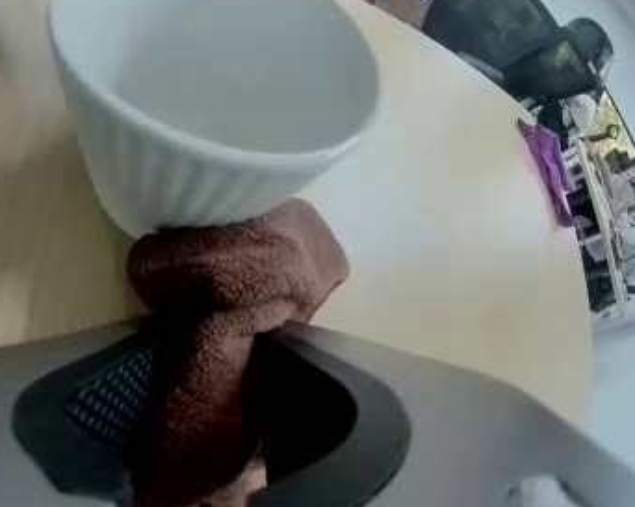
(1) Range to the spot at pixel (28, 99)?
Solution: 0.079 metres
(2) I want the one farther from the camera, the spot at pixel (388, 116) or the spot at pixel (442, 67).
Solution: the spot at pixel (442, 67)
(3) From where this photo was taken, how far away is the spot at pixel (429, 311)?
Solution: 0.233 metres
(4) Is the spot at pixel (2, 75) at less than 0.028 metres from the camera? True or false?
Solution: false
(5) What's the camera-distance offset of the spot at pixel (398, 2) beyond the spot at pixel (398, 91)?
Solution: 2.167 metres
